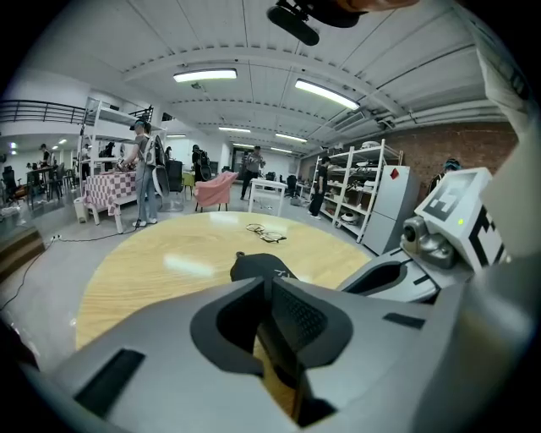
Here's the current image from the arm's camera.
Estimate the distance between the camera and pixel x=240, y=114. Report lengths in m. approx. 3.57 m
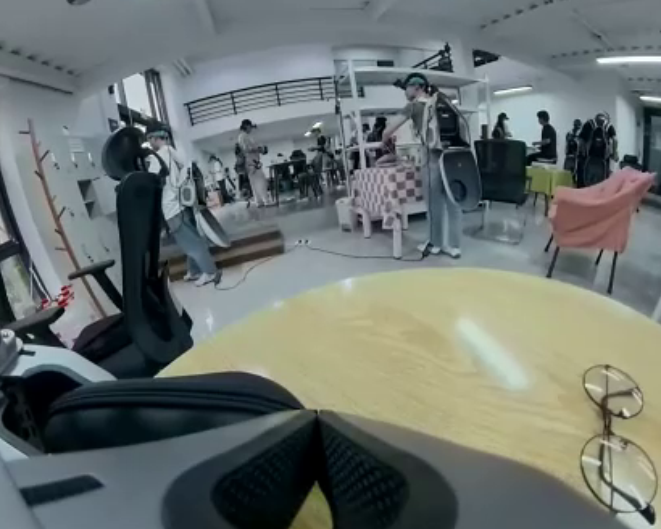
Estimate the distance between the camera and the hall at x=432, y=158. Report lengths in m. approx. 1.75 m
